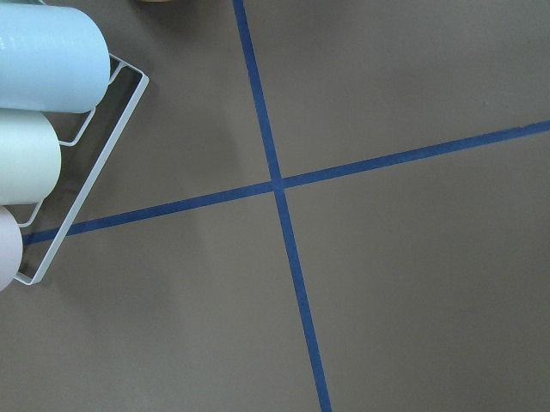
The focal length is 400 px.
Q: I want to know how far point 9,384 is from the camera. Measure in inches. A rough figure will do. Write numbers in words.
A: fifteen inches
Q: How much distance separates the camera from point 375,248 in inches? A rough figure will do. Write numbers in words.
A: fifteen inches
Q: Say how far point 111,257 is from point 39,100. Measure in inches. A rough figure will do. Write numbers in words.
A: seven inches
